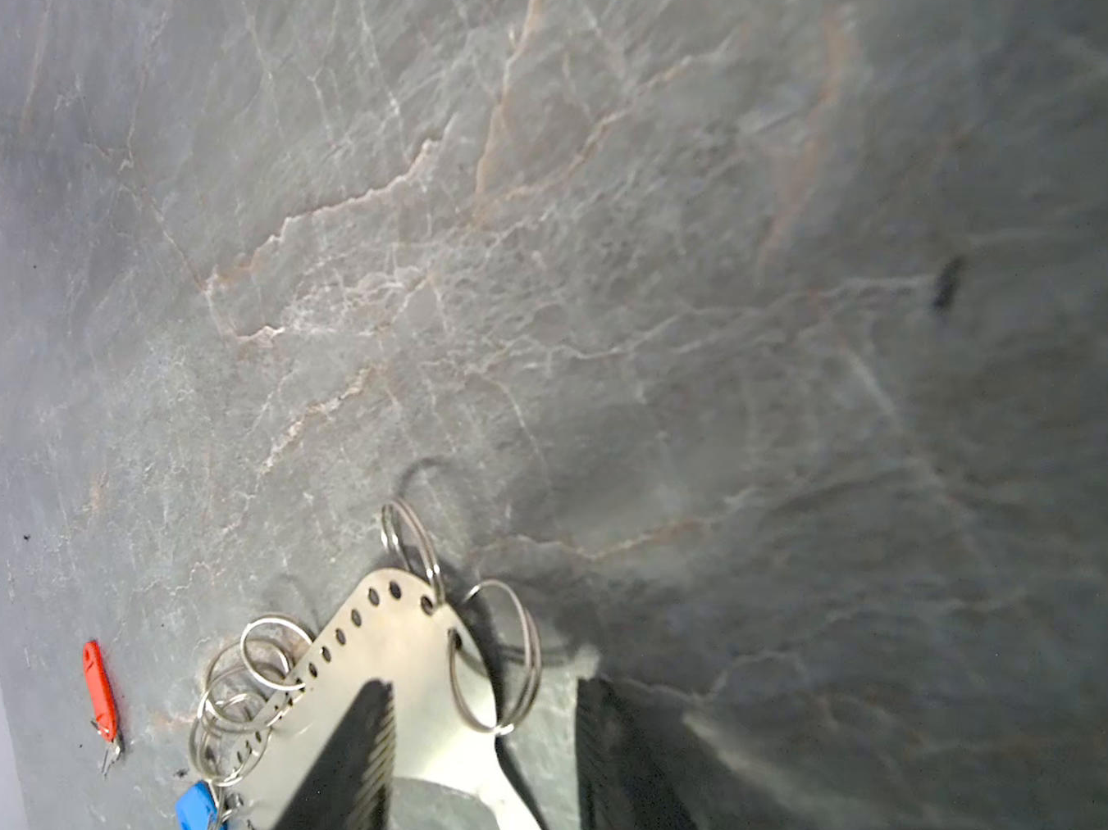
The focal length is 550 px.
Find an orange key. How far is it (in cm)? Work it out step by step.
Location: (107, 723)
Opposite edges: (92, 640), (112, 763)
Apparent size = sqrt((112 - 92)^2 + (763 - 640)^2) = 125 px
Physical size ≈ 6.2 cm
Depth = focal length * physical size / apparent size = 550 * 6.2 / 125 = 27.3 cm
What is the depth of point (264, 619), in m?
0.168
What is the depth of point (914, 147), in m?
0.061
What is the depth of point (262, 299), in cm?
14.8
